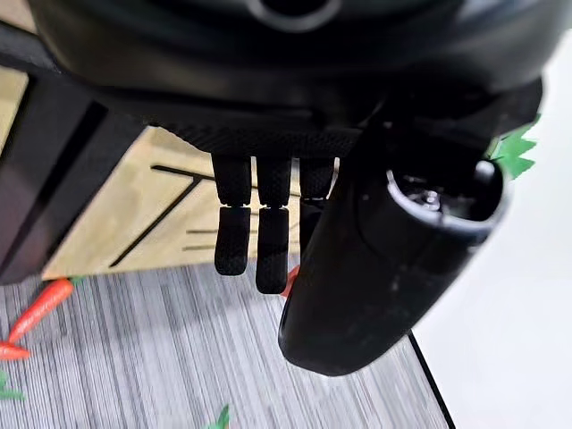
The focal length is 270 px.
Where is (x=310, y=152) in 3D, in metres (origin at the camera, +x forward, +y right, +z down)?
(0.091, 0.004, -0.024)

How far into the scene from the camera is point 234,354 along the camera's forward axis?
0.85m

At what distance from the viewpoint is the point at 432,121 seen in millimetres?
56

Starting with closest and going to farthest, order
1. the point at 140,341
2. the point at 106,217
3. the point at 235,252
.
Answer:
the point at 235,252 → the point at 106,217 → the point at 140,341

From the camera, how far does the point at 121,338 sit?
64.1 centimetres

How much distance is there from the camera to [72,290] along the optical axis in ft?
2.00

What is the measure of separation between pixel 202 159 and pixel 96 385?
0.55 meters

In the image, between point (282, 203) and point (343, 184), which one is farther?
point (282, 203)

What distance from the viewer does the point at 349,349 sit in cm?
7.9

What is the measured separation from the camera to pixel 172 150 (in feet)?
1.13

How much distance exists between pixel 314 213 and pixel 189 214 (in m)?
0.46

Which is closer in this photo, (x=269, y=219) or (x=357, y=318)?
(x=357, y=318)

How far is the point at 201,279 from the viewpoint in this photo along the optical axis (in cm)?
87.7

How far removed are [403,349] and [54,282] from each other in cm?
192.5

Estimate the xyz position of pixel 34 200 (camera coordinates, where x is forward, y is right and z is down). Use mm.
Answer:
(342, -337, -32)

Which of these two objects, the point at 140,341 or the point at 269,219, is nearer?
the point at 269,219

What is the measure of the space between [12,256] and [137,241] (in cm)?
18.3

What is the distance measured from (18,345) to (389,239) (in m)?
0.74

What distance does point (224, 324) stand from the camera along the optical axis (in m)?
0.87

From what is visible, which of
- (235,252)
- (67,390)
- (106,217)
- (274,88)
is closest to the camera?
(274,88)

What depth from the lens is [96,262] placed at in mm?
570

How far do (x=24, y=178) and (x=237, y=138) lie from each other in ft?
1.23

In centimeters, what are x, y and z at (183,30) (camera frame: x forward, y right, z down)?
(3.9, -1.7, -2.8)
